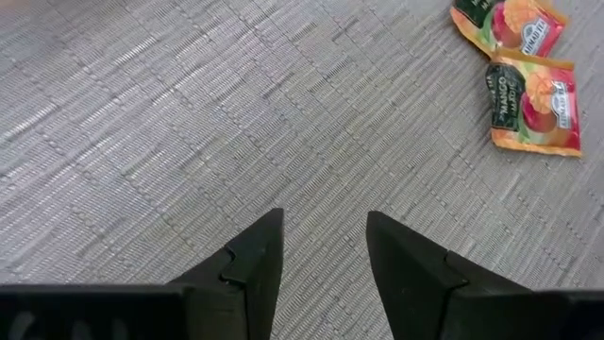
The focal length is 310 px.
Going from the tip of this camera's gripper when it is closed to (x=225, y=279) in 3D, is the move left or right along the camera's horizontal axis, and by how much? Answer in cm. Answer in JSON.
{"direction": "left", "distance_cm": 2.6}

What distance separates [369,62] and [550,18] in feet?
0.475

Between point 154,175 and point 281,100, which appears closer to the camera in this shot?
point 154,175

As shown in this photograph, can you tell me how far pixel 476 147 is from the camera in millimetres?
184

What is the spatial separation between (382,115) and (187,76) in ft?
0.349

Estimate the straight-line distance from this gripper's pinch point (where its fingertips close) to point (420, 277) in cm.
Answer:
4.4

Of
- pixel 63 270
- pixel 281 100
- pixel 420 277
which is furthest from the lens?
pixel 281 100

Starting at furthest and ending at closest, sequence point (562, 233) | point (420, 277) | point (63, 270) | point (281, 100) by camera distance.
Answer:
point (562, 233) > point (281, 100) > point (63, 270) > point (420, 277)

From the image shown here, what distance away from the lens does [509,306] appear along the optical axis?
0.145ft

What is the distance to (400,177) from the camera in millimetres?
169

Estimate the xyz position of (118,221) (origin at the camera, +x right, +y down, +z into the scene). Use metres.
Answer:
(-0.081, 0.021, 0.133)

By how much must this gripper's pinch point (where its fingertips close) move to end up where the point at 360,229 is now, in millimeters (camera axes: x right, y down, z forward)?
(19, 10, 48)

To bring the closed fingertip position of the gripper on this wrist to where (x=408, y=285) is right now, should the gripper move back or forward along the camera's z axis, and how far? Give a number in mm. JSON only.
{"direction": "back", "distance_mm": 35}

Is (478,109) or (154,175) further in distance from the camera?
(478,109)

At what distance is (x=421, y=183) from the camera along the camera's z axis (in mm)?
171

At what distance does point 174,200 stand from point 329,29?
127mm

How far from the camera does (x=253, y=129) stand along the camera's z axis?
0.508ft

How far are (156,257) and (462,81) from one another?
0.199 m

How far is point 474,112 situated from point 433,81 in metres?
0.032

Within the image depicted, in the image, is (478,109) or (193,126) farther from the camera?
(478,109)

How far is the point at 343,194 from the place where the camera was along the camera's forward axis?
0.159 metres

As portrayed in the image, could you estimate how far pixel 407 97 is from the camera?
0.591 ft

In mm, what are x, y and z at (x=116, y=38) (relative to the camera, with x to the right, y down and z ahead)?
(-92, -66, 148)

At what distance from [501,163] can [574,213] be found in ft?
0.196

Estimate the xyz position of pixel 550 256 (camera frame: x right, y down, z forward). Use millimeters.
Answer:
(148, 50, 182)

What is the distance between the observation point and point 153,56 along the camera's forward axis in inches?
5.92

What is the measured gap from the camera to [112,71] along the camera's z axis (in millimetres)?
145
